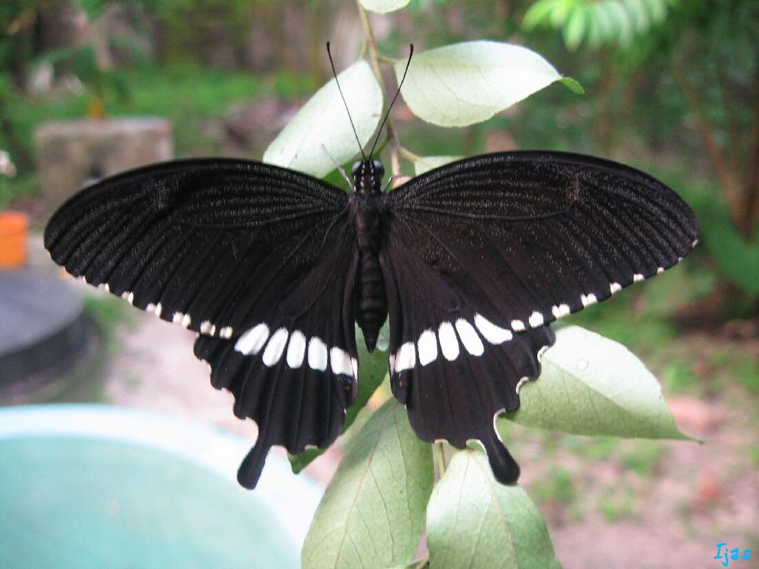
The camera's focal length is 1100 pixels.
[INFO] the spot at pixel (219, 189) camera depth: 17.0 centimetres
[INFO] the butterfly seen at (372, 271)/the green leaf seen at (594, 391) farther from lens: the butterfly
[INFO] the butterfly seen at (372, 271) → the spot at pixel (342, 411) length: 3.0 centimetres
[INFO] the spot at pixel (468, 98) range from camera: 16.1 centimetres
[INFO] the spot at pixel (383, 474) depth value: 15.0 centimetres
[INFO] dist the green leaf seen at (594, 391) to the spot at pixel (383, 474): 3.1 centimetres
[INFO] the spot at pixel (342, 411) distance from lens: 16.0 centimetres
